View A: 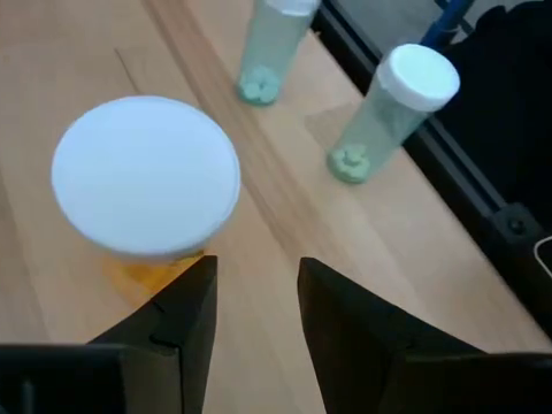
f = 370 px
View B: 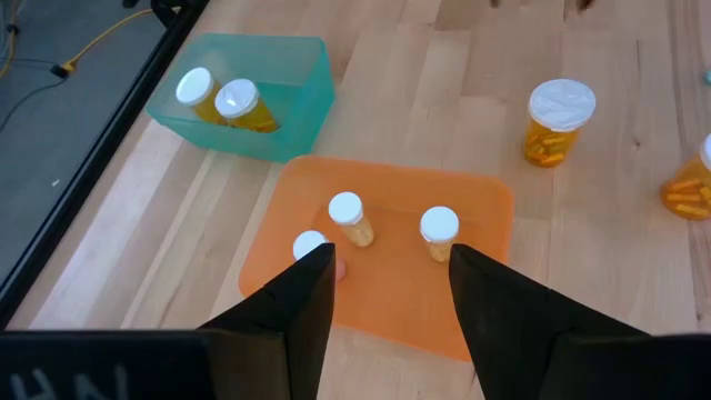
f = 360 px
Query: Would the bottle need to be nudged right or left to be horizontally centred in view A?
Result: left
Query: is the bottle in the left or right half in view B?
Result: right
